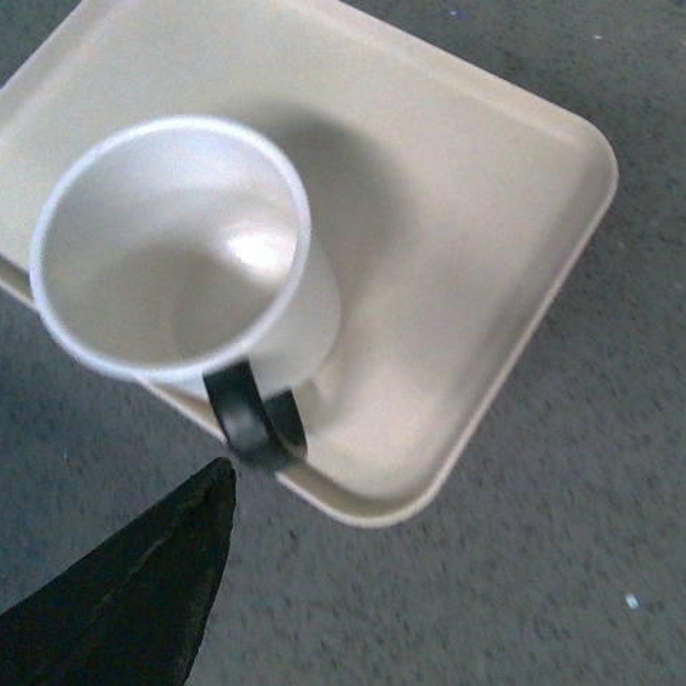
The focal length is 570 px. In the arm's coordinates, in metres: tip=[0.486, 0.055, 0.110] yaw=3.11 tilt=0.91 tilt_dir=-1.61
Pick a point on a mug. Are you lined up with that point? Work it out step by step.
Mug: at (182, 272)
Spot straight below the gripper: (439, 535)
Offset right in the picture ≈ -0.122 m
Offset up in the picture ≈ 0.115 m
Picture right, in the arm's axes = (cos(yaw), sin(yaw)) = (cos(3.11), sin(3.11)) = (-1.000, 0.032)
Picture up, in the arm's axes = (-sin(yaw), cos(yaw)) = (-0.032, -1.000)
Move = offset right × picture right + offset up × picture up = -0.122 × (-1.000, 0.032) + 0.115 × (-0.032, -1.000) = (0.118, -0.119) m
Goal = tip + move = (0.486, 0.055) + (0.118, -0.119) = (0.604, -0.064) m
Distance to move = √(0.118² + (-0.119)²) = 0.168 m
Lined up (within 0.02 m)? 0.168 ≥ 0.02, so no
